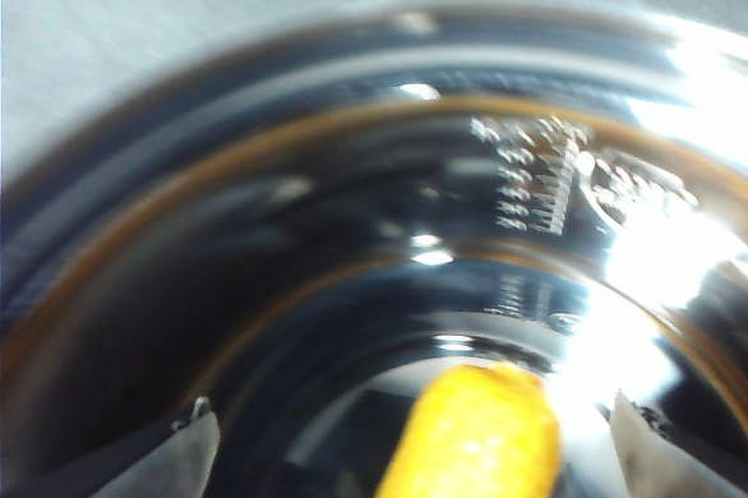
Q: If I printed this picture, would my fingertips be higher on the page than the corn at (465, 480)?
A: yes
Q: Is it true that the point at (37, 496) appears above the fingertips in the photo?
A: no
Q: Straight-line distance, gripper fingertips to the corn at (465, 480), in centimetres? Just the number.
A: 4.1
